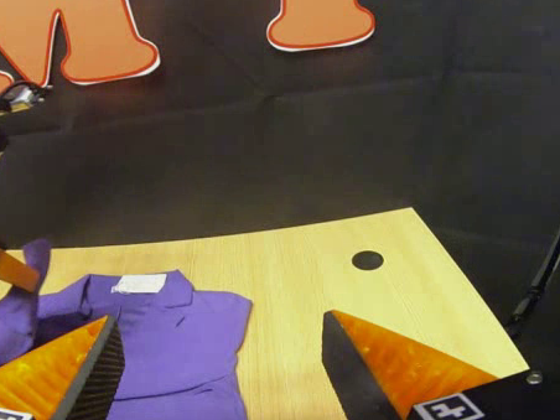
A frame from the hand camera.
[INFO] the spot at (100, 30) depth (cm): 45
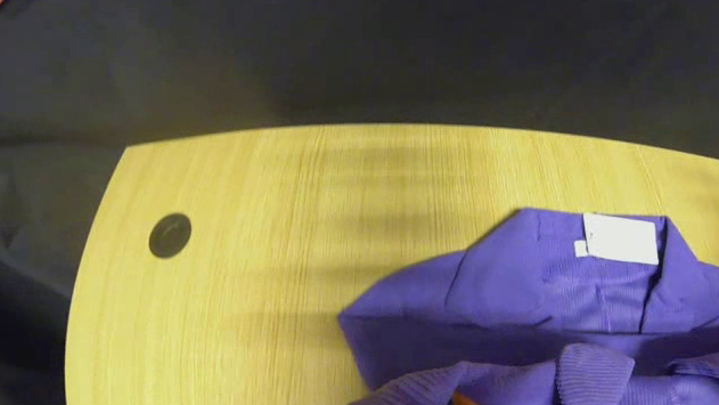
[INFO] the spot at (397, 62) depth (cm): 30
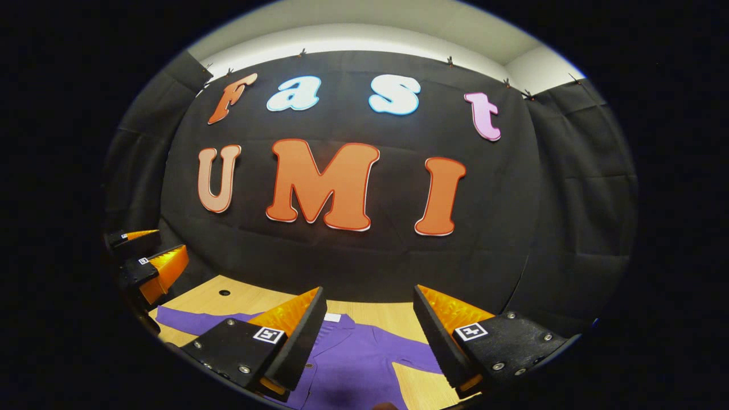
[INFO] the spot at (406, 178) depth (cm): 57
